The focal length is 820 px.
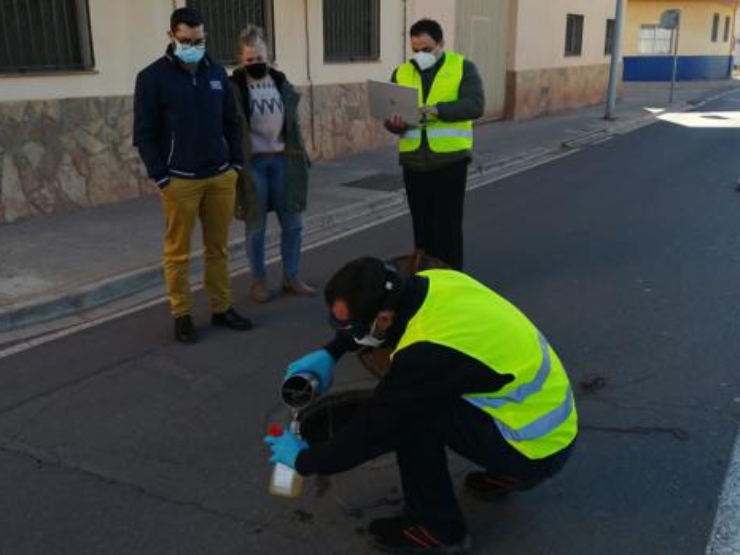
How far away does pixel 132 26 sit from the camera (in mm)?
9283

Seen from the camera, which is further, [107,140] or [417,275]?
[107,140]

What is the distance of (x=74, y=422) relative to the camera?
418 cm

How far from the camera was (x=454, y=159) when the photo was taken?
5684 mm

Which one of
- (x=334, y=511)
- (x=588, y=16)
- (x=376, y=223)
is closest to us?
(x=334, y=511)

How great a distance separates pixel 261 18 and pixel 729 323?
8.13 m

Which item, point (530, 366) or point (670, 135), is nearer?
point (530, 366)

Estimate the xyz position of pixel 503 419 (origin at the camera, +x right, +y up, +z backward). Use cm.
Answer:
(47, -50, -287)

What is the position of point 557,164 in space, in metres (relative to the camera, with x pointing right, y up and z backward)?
(3.03, 1.82, -13.16)

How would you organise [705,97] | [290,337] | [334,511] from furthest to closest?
[705,97], [290,337], [334,511]

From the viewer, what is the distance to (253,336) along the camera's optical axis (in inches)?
213

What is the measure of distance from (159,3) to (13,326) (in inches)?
207

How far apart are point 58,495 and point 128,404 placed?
3.03ft

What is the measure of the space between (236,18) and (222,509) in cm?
887

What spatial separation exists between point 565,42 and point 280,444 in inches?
849

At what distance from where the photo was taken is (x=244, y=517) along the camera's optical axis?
332 centimetres

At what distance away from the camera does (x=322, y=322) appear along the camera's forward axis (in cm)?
568

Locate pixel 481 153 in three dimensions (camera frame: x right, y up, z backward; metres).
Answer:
(1.87, 2.08, -13.72)

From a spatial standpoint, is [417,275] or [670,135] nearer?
[417,275]

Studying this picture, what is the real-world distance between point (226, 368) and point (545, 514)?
7.34 feet

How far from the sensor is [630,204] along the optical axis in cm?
969

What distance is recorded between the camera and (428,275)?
3.00 metres

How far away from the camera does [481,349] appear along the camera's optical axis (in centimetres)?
267
